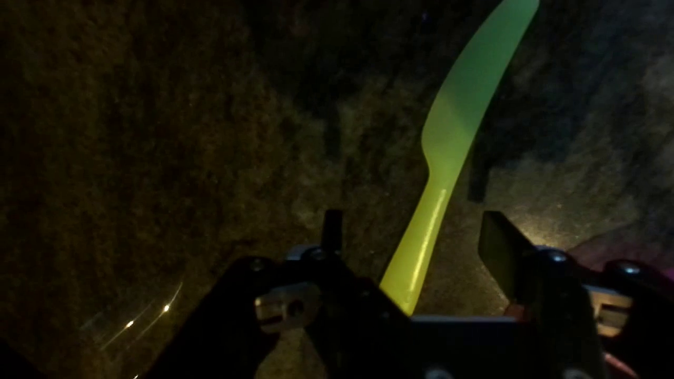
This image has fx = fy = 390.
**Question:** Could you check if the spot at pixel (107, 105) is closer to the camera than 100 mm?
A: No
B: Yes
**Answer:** A

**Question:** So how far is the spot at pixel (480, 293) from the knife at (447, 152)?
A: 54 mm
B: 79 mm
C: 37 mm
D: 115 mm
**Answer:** B

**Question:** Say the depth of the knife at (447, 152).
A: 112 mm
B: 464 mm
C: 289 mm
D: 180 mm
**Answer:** D

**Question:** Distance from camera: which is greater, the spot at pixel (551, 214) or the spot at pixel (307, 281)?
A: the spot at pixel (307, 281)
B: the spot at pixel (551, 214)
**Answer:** B

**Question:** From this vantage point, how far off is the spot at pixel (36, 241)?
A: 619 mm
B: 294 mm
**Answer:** B

